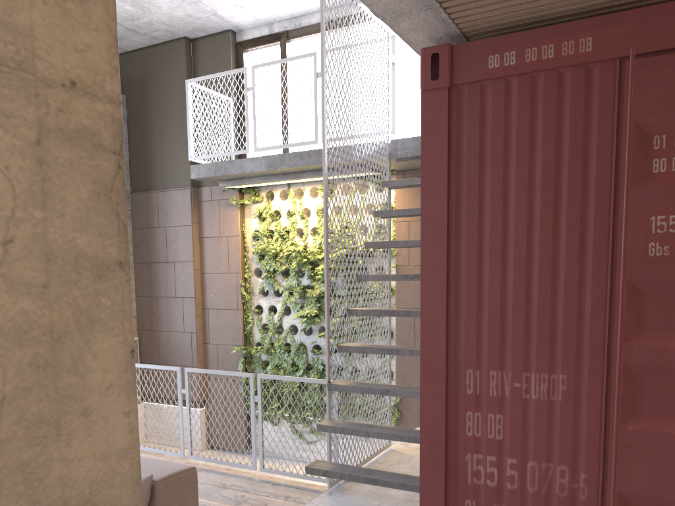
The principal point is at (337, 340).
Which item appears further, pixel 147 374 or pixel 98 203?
pixel 147 374

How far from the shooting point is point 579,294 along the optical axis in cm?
309

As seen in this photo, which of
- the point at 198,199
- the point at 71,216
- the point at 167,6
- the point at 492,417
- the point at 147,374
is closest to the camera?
the point at 71,216

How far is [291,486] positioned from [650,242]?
3.60 m

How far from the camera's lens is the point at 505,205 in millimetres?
3215

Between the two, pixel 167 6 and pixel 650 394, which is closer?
pixel 650 394

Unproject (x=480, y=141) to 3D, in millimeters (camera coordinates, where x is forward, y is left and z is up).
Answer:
(3237, -803, 1113)

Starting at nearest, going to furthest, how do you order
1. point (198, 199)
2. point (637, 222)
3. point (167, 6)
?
point (637, 222)
point (167, 6)
point (198, 199)

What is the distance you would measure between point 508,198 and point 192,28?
6.14 meters

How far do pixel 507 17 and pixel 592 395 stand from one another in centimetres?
205

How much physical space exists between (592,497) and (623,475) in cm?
22

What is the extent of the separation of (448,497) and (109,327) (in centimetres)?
282

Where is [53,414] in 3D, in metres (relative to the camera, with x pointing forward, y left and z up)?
(1.07, 0.53, -0.14)

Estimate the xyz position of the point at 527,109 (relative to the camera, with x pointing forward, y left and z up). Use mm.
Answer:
(3103, -1021, 1241)

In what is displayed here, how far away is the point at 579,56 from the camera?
2.94m

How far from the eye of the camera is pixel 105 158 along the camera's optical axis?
115 centimetres

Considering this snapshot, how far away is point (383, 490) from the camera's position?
4.88m

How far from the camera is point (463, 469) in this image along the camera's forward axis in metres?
3.49

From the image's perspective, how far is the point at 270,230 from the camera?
779cm

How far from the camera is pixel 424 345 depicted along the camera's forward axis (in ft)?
11.5

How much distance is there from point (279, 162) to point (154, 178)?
2739 mm

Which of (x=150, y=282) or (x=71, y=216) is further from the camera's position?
(x=150, y=282)

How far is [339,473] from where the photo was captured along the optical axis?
4.32 metres
